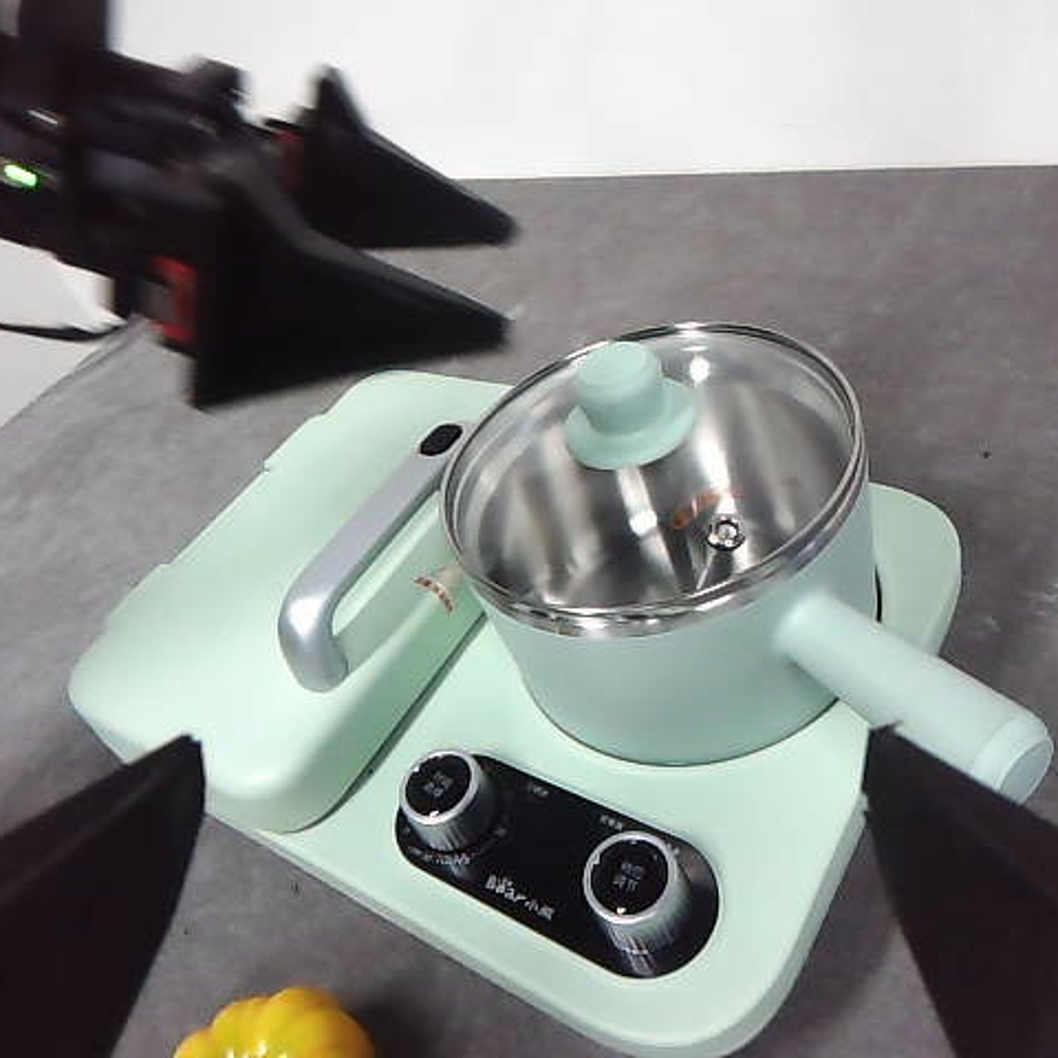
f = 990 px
Input: If the box drawn around the long side handle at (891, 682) is expanded until it covers the lid too, which vertical edge of the box stays where it was, the left or right one?
Output: right
Input: If a line-scan sensor read this frame column by column starting from the right edge, which would it capture first, the long side handle or the lid?
Output: the long side handle
